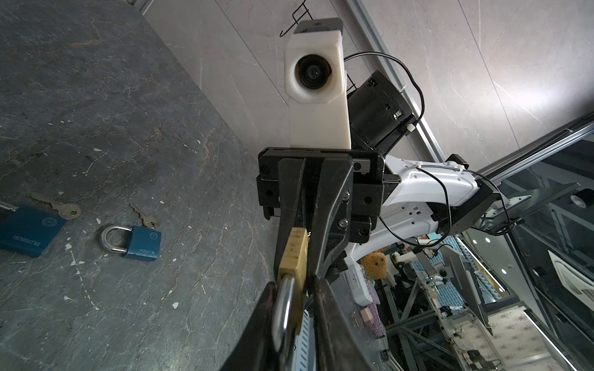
(1) Towing the brass padlock near (292,253) and the small blue padlock near (141,242) away from the lens together, is the small blue padlock near (141,242) the trailing one?
Solution: No
(2) If the arm swaps the places of the small blue padlock near (141,242) and the brass padlock near (292,253), which way does the brass padlock near (292,253) travel in the image, left or right?
Solution: Left
(3) Would the small blue padlock near (141,242) need a longer hook than the brass padlock near (292,253) to pull it in to the camera?
Solution: Yes
(4) If the gripper sweeps from the far left of the camera view to the far right, does it pass the small blue padlock near (141,242) before or after passing its current position?
Solution: Before
